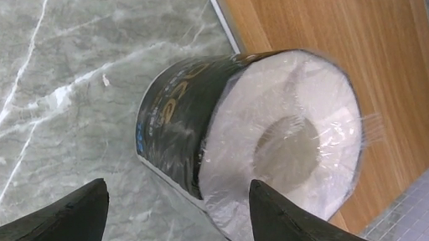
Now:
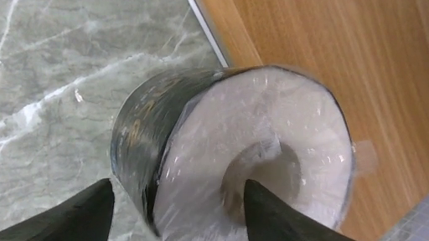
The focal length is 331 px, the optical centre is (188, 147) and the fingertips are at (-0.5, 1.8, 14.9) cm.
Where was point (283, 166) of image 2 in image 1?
[306, 140]
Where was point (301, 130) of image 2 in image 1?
[321, 107]
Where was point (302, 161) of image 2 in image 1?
[321, 135]
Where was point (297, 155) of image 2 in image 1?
[318, 129]
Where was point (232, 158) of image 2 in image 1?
[265, 130]
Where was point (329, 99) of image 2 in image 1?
[345, 81]
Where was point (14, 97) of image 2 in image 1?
[47, 80]
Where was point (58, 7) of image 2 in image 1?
out of view
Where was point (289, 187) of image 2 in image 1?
[310, 159]
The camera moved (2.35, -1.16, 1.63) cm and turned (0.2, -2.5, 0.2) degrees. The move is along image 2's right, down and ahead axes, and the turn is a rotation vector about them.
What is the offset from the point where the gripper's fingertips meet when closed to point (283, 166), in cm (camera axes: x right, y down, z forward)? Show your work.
Match in image 1: (306, 140)
Lens distortion: small
With the camera's turn undone = (306, 140) rotated by (-0.2, 2.5, -0.2) degrees = (323, 141)
Shift in x = 323 - 283 = 40 px
Pixels from centre = 323 - 188 = 135 px
Depth = (focal length · move right - pixels from centre · move ahead) / shift = (331 · 2.35 - 135 · 1.63) / 40 = (777.85 - 220.05) / 40 = 557.8 / 40 = 13.9 cm
Right of the camera = (x - centre x) · depth / focal length = (283 - 188) · 13.9 / 331 = 4.0 cm
Down from the camera = (y - centre y) · depth / focal length = (166 - 147) · 13.9 / 331 = 0.8 cm
From the fingertips = (right, down, depth) - fingertips = (4.0, 0.8, 13.9) - (-0.5, 1.8, 14.9) = (4.5, -1.0, -1.0) cm
Between the fingers? maybe
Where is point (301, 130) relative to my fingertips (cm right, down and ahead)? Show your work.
Match in image 1: (321, 107)
Lens distortion: small
With the camera's turn undone = (321, 107) rotated by (-0.2, 2.5, -0.2) degrees = (338, 107)
Shift in x = 338 - 301 = 37 px
Pixels from centre = 338 - 188 = 150 px
Depth = (focal length · move right - pixels from centre · move ahead) / shift = (331 · 2.35 - 150 · 1.63) / 37 = (777.85 - 244.5) / 37 = 533.35 / 37 = 14.4 cm
Right of the camera = (x - centre x) · depth / focal length = (301 - 188) · 14.4 / 331 = 4.9 cm
Down from the camera = (y - centre y) · depth / focal length = (130 - 147) · 14.4 / 331 = -0.7 cm
From the fingertips = (right, down, depth) - fingertips = (4.9, -0.7, 14.4) - (-0.5, 1.8, 14.9) = (5.4, -2.5, -0.5) cm
Between the fingers? no
